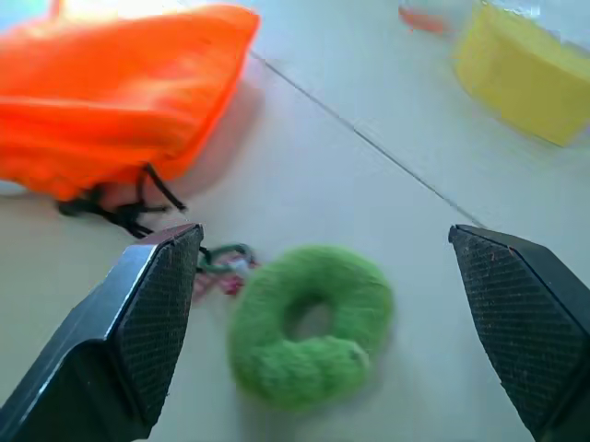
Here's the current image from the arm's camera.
<question>Does a 9.1 cm opening suffice to grasp the fuzzy green charm across its width? Reply YES or NO.</question>
<answer>YES</answer>
